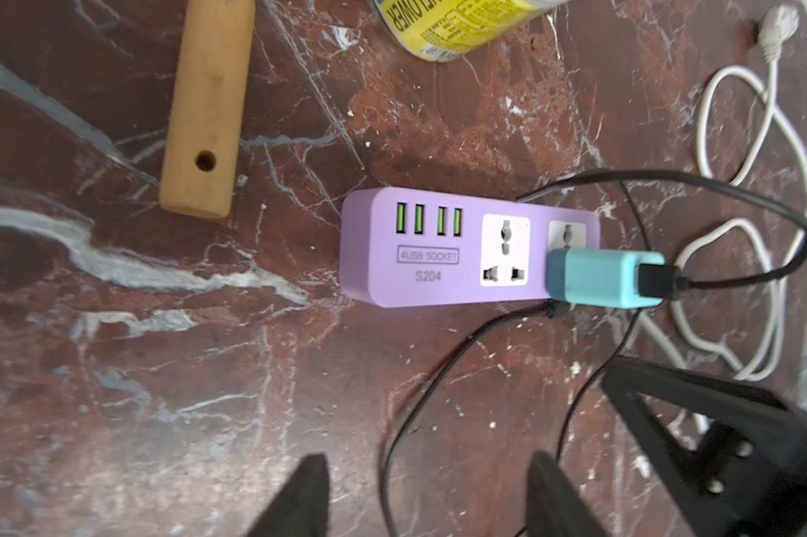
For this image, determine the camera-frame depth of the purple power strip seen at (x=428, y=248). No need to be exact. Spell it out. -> Nineteen centimetres.
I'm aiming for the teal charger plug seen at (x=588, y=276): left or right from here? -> Right.
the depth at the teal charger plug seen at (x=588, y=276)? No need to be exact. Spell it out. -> Twenty-one centimetres.
